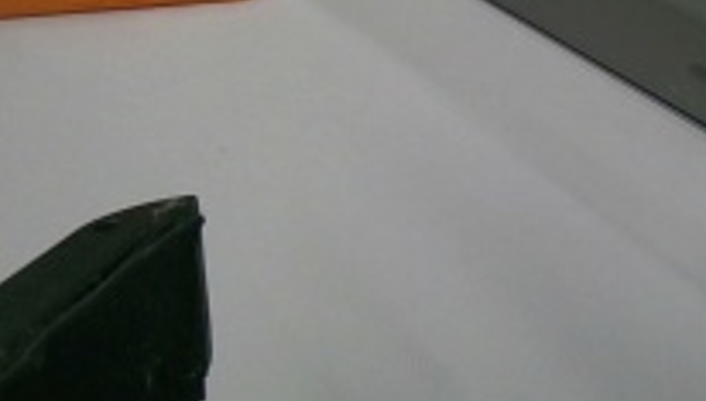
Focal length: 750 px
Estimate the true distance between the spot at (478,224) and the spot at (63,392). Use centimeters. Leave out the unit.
13.2
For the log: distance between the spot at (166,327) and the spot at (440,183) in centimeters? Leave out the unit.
12.6
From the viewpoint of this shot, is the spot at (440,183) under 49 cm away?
yes
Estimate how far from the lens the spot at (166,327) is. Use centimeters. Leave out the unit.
7.9
